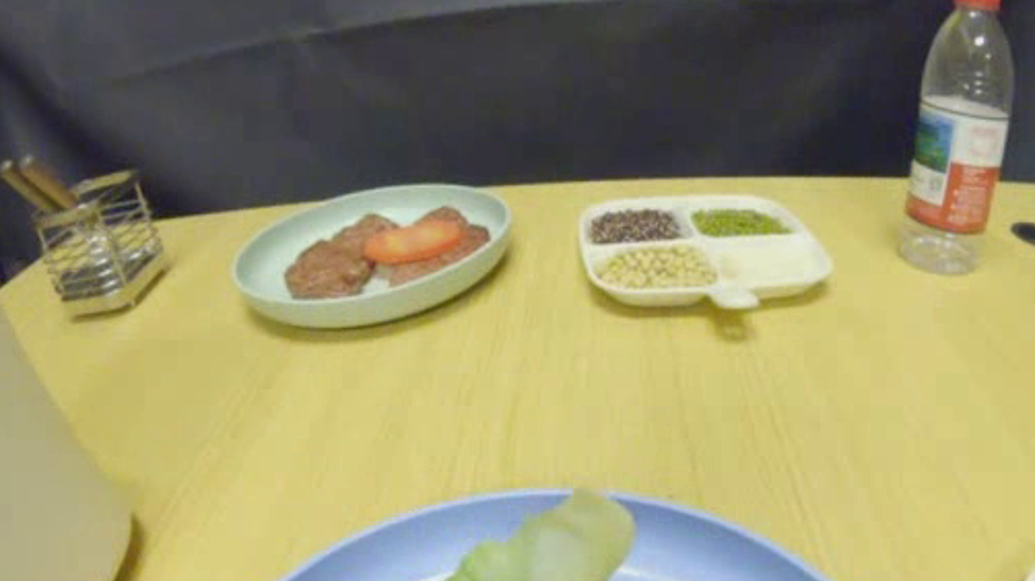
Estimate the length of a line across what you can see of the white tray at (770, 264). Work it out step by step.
Actual size ≈ 16.6 cm
Edge pixels: (580, 251), (825, 251)
Apparent size = 825 - 580 = 245 px
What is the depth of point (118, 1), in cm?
53.5
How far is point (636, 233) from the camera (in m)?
0.460
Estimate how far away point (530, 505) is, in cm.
22.6
